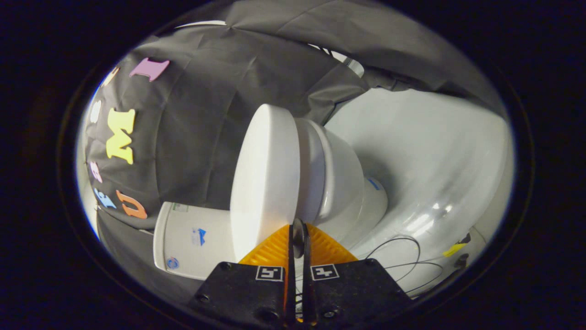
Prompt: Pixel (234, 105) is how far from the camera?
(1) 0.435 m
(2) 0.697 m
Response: 2

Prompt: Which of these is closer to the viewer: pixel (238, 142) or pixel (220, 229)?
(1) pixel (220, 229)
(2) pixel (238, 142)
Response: 1

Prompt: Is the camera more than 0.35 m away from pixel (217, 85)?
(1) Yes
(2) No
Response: 1

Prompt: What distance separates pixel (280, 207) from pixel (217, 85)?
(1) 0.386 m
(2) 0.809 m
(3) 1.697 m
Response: 2

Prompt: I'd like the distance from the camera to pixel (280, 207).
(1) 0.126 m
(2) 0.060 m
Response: 1

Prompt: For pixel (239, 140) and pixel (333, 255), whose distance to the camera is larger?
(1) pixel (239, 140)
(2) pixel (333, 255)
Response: 1

